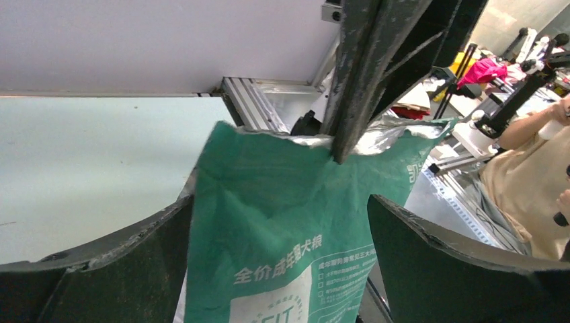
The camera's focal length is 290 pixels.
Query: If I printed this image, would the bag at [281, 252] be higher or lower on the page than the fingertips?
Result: lower
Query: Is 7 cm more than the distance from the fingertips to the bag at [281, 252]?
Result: yep
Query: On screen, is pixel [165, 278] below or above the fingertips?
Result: below
